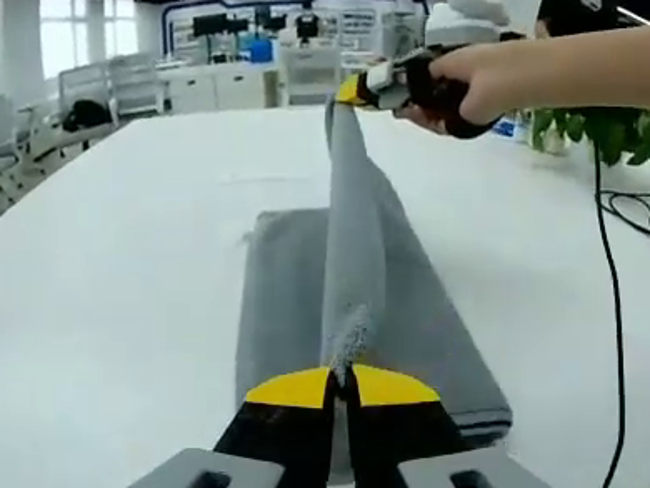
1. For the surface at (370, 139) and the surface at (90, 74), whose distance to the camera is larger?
the surface at (90, 74)
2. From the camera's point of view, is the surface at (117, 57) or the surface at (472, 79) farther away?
the surface at (117, 57)
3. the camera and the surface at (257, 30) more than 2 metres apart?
yes
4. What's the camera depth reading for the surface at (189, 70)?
about 2.48 metres
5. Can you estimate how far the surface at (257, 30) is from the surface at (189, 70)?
about 3.33 metres
